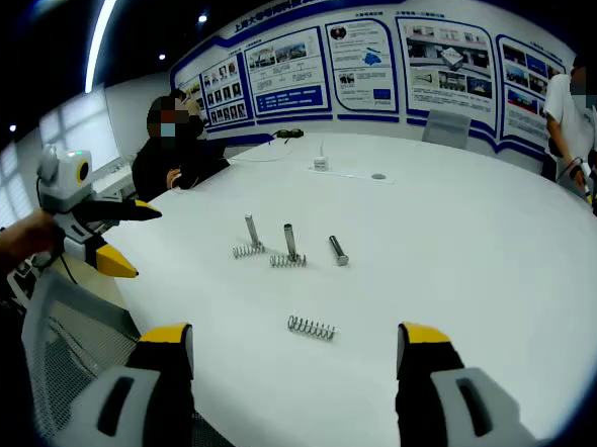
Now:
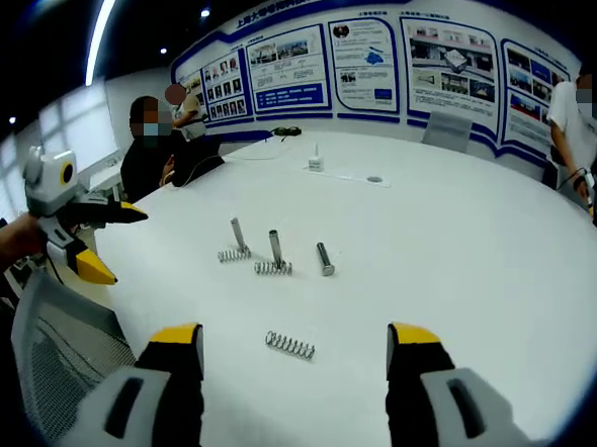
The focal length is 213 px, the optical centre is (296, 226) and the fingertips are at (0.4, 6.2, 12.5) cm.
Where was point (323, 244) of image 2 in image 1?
[335, 236]
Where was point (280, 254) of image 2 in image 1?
[294, 247]
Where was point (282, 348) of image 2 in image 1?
[305, 331]
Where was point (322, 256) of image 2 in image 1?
[335, 247]
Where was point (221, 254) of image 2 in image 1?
[235, 250]
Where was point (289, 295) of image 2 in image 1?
[305, 285]
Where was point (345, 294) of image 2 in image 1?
[359, 284]
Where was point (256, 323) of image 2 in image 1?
[274, 311]
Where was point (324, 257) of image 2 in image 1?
[337, 248]
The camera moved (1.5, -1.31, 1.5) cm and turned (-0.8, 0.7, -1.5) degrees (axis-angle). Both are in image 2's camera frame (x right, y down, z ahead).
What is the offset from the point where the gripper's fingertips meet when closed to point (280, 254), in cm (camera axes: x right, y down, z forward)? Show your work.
Same point in image 1: (294, 247)
Lens distortion: small
With the camera's turn undone = (294, 247) rotated by (0.8, -0.7, 1.5) degrees = (291, 244)
Parallax in x = 291 - 280 = 11 px
Pixels from centre = 291 - 296 = -5 px
Depth = (focal length * move right - pixels from centre * move ahead) / parallax = (213 * 1.5 - (-5) * 1.5) / 11 = (319.5 - (-7.5)) / 11 = 327 / 11 = 29.7 cm
Right of the camera = (x - centre x) * depth / focal length = (280 - 296) * 29.7 / 213 = -2.2 cm
Down from the camera = (y - centre y) * depth / focal length = (254 - 226) * 29.7 / 213 = 3.9 cm
Offset = (right, down, depth) - fingertips = (-2.2, 3.9, 29.7) - (0.4, 6.2, 12.5) = (-2.6, -2.3, 17.2) cm
Between the fingers? no
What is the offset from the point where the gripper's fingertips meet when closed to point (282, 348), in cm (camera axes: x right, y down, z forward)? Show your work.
Same point in image 1: (305, 331)
Lens distortion: too large to triangulate
Depth ≈ 19.1 cm
Right of the camera ≈ -1.4 cm
Down from the camera ≈ 12.4 cm
Offset = (right, down, depth) - fingertips = (-1.4, 12.4, 19.1) - (0.4, 6.2, 12.5) = (-1.8, 6.2, 6.6) cm
Between the fingers? no
